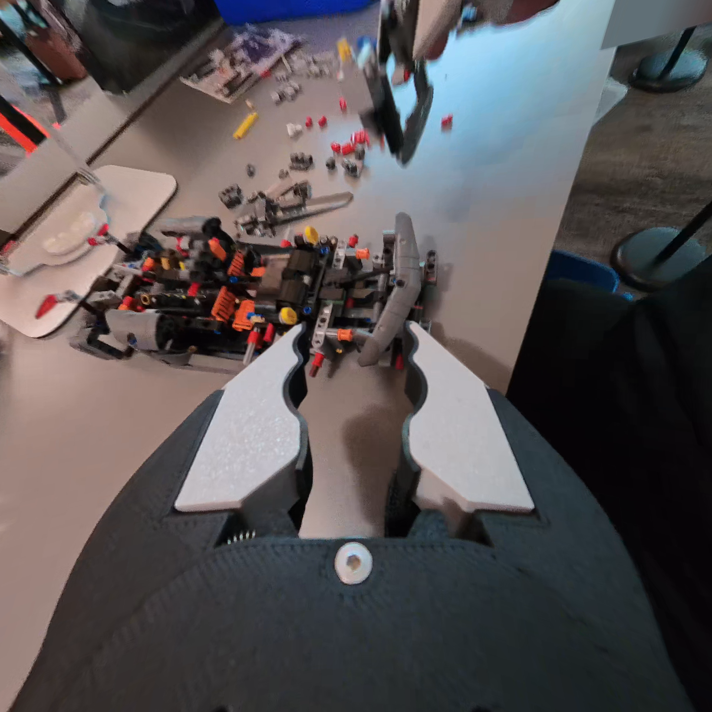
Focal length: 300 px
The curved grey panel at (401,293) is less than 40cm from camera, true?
Yes
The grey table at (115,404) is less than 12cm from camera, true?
No
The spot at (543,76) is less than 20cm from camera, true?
No
